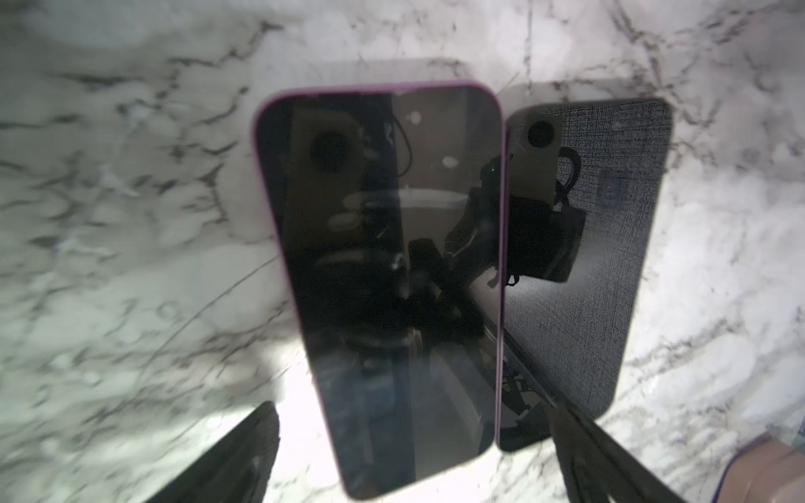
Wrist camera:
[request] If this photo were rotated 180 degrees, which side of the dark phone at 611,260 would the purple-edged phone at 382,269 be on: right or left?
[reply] right
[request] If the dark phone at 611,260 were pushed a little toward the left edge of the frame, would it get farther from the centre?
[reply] no
